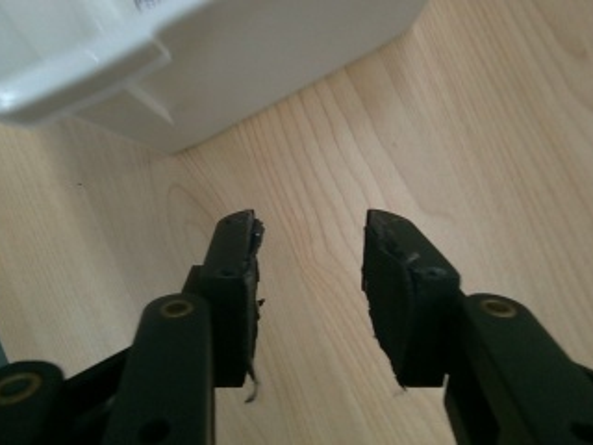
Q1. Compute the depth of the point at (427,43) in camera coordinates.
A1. 0.21 metres

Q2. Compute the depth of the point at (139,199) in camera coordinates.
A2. 0.22 metres

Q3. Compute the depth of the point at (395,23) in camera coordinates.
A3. 0.19 metres

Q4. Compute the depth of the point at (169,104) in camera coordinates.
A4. 0.15 metres

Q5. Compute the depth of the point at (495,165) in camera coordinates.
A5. 0.21 metres

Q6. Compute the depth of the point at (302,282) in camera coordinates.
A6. 0.22 metres

